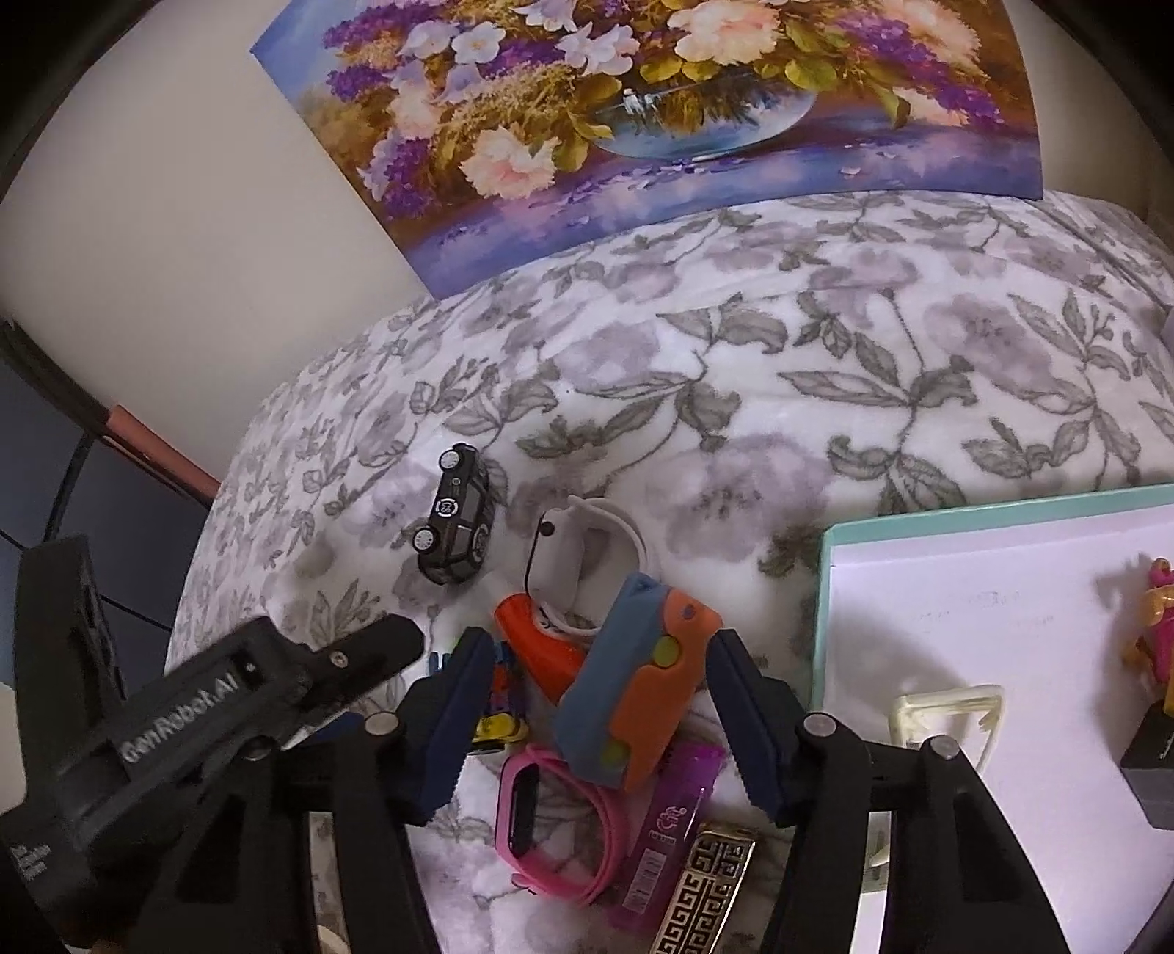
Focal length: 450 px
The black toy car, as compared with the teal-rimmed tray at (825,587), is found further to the left in the image.
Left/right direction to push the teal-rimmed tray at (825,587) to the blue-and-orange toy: left.
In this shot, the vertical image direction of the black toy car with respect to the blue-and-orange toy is up.
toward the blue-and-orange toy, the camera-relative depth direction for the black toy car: closer
